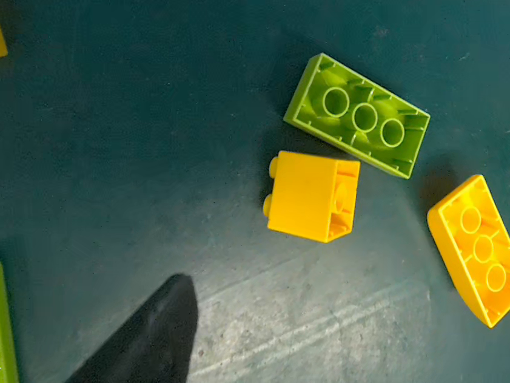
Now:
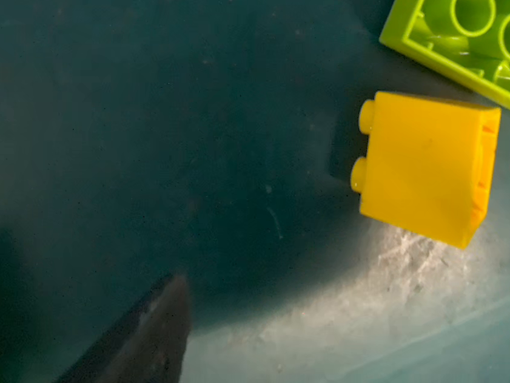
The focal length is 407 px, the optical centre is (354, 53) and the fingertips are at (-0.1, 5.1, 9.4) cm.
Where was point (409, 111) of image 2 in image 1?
[298, 162]
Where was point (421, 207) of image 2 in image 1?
[306, 224]
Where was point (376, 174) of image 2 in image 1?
[278, 203]
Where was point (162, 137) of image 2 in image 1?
[140, 181]
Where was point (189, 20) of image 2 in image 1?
[164, 107]
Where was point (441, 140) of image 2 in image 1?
[315, 180]
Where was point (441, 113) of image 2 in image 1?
[315, 163]
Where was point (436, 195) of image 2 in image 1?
[312, 212]
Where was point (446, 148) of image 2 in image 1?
[318, 185]
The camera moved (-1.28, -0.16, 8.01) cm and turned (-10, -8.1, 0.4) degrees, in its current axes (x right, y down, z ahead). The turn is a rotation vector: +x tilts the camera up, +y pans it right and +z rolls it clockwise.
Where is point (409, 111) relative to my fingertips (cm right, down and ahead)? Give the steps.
Same point in image 1: (298, 162)
Lens distortion: small
Without the rotation = (298, 162) rotated by (10, 8.1, -0.4) degrees = (357, 88)
Parallax in x = 357 - 409 = -52 px
Pixels from centre = 357 - 354 = 3 px
Depth = (focal length × move right - pixels from centre × move ahead) / parallax = (407 × (-1.28) - 3 × 8.01) / (-52) = (-520.96 - 24.03) / (-52) = -544.99 / (-52) = 10.5 cm
Right of the camera = (x - centre x) × depth / focal length = (409 - 354) × 10.5 / 407 = 1.4 cm
Down from the camera = (y - centre y) × depth / focal length = (111 - 53) × 10.5 / 407 = 1.5 cm
From the fingertips = (right, down, depth) - fingertips = (1.4, 1.5, 10.5) - (-0.1, 5.1, 9.4) = (1.5, -3.6, 1.1) cm
Between the fingers? no
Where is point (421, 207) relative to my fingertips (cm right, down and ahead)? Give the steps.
Same point in image 1: (306, 224)
Lens distortion: small, but non-square pixels can throw off triangulation
Estimated depth ≈ 10.3 cm
Right of the camera ≈ 1.7 cm
Down from the camera ≈ 3.6 cm
From the fingertips = (right, down, depth) - fingertips = (1.7, 3.6, 10.3) - (-0.1, 5.1, 9.4) = (1.8, -1.5, 0.9) cm
Between the fingers? maybe
